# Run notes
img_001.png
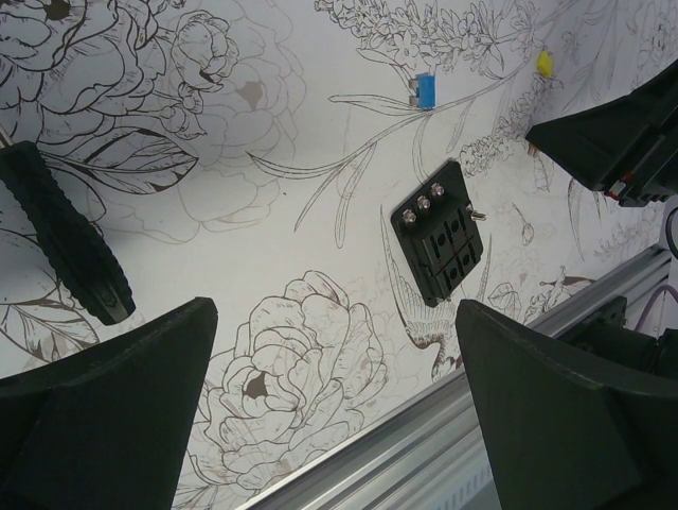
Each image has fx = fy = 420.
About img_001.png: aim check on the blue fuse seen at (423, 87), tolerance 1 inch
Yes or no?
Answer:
No.
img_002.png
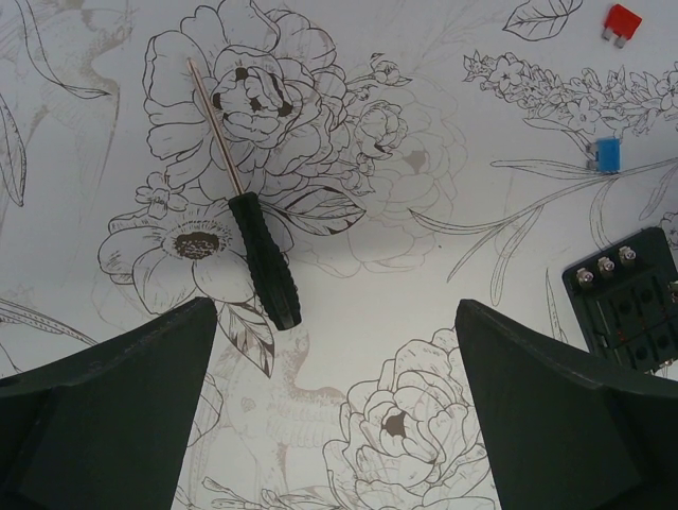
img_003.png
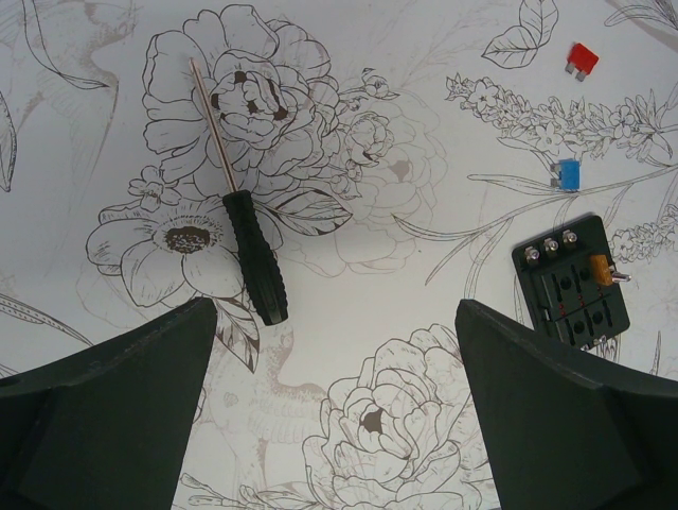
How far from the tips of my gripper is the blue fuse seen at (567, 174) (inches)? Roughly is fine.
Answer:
8 inches.
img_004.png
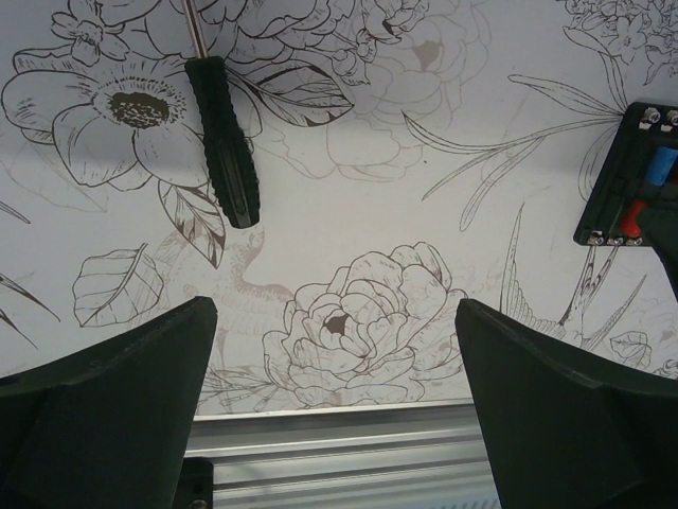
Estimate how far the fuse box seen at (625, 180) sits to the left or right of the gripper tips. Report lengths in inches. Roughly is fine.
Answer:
7 inches right.
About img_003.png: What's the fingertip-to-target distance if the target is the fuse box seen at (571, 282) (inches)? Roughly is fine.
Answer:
7 inches.
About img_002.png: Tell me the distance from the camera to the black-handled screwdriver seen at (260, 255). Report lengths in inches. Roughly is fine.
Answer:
8 inches.
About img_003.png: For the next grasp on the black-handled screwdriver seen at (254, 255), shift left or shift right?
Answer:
Left.
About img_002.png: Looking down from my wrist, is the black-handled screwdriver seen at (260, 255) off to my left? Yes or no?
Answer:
Yes.
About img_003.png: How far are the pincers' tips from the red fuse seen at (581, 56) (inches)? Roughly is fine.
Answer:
10 inches.
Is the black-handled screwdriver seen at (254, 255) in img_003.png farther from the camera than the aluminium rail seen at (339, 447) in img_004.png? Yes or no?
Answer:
No.
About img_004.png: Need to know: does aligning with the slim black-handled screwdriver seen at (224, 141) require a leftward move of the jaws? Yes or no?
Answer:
Yes.
